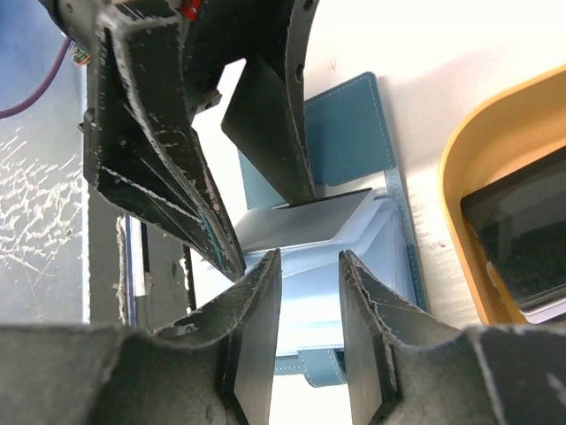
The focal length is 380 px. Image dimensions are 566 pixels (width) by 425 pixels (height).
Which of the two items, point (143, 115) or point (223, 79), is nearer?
point (143, 115)

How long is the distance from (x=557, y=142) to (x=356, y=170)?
96 millimetres

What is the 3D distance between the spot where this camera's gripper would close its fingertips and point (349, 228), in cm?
2.9

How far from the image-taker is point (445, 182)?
0.489 ft

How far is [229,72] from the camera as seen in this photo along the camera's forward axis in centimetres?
29.8

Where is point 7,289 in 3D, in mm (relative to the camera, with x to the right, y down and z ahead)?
(-290, 81, 425)

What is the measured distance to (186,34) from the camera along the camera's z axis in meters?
0.152

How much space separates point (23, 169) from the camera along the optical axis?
0.462 m

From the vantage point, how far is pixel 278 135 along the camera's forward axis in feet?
0.663

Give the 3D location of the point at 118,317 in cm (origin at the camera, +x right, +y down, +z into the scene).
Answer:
(-12.8, 8.3, 31.1)

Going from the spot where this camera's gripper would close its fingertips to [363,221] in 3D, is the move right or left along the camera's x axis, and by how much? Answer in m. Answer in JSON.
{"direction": "right", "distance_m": 0.028}

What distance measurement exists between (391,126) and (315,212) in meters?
0.068

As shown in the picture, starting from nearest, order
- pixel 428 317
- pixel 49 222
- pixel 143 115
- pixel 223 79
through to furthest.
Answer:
1. pixel 428 317
2. pixel 143 115
3. pixel 223 79
4. pixel 49 222

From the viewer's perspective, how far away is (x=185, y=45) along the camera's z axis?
15.6cm

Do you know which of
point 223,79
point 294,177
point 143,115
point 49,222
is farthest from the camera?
point 49,222

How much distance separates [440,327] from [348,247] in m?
0.094

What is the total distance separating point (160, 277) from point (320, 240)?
0.175 metres

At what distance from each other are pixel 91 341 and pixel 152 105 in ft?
0.355

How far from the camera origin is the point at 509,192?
159mm

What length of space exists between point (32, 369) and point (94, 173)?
0.503ft

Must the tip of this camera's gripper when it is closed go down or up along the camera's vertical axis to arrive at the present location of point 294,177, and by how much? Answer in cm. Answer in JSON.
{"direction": "up", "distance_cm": 3.6}

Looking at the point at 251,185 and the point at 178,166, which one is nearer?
the point at 178,166

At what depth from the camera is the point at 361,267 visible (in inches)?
4.72

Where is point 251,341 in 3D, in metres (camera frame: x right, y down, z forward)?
(-0.006, 0.025, 0.075)

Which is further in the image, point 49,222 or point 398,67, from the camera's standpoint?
point 49,222

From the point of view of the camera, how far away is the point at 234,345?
6.3 centimetres

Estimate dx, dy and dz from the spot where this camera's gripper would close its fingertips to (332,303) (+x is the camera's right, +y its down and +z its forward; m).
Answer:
(0.013, 0.026, 0.031)
